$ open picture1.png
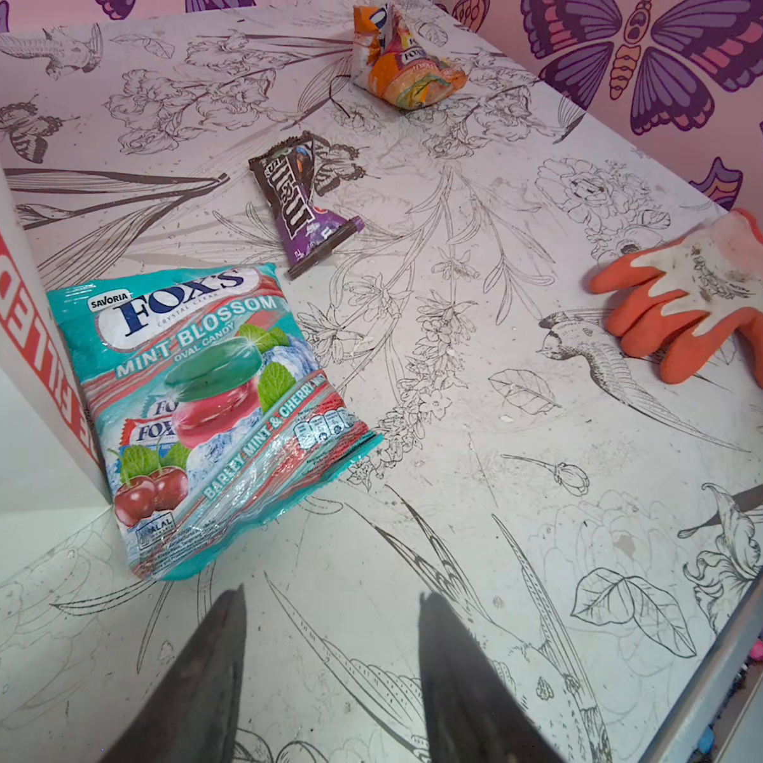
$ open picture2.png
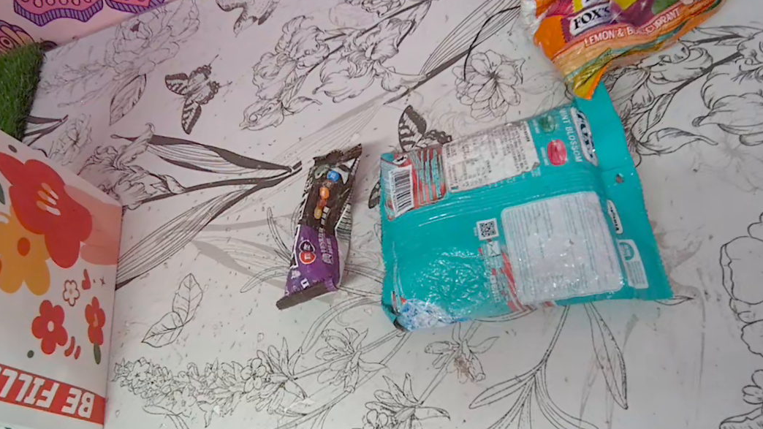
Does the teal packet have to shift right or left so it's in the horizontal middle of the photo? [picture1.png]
right
